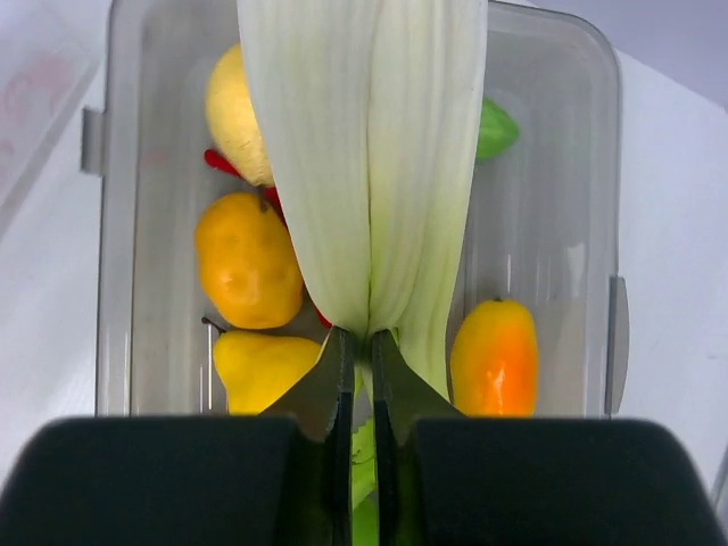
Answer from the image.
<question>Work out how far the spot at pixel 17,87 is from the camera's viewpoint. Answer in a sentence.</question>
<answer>The z-distance from the camera to the spot at pixel 17,87 is 295 millimetres.</answer>
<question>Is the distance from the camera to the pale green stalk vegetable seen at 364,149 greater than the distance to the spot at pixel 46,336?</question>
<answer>nope</answer>
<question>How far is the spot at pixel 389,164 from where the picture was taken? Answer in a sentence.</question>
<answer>From where the picture was taken, the spot at pixel 389,164 is about 130 millimetres away.</answer>
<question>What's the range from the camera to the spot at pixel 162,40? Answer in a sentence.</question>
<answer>The distance between the lens and the spot at pixel 162,40 is 244 millimetres.</answer>
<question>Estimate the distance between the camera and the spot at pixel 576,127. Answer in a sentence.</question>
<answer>Along the camera's viewing axis, the spot at pixel 576,127 is 312 millimetres out.</answer>
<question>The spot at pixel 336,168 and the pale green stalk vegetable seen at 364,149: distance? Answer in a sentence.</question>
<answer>The distance from the spot at pixel 336,168 to the pale green stalk vegetable seen at 364,149 is 10 millimetres.</answer>
